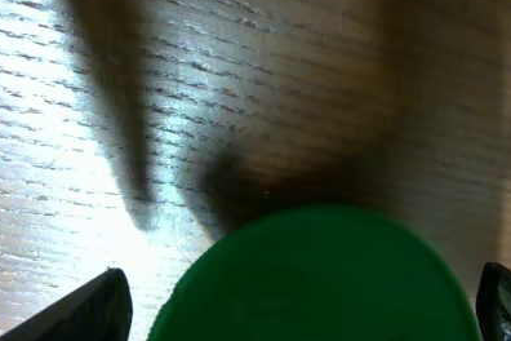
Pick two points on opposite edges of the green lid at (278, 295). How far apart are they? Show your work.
Actual span ≈ 5.9 cm
Endpoints: (172, 295), (465, 295)
Span in pixels = 465 − 172 = 293 px
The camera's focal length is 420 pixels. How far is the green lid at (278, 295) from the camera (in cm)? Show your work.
Depth = focal length × actual span / span in pixels = 420 × 5.9 / 293 = 8.5 cm
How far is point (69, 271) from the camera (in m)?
0.111
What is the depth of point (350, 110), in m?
0.088
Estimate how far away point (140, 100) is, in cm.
8.0
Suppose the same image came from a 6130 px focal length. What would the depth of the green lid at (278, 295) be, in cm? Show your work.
Depth = focal length × actual span / span in pixels = 6130 × 5.9 / 293 = 123.4 cm
